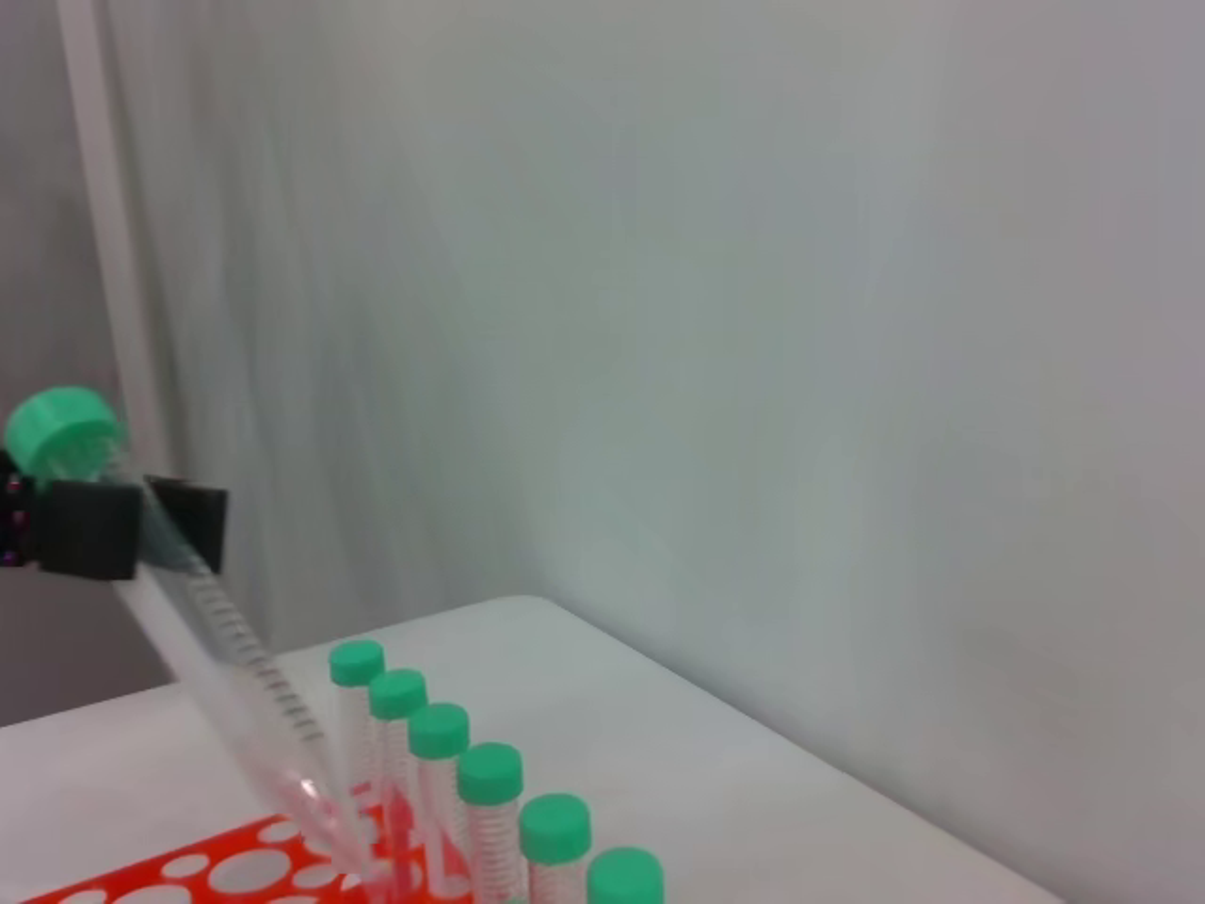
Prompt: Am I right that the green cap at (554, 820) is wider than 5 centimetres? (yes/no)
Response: no

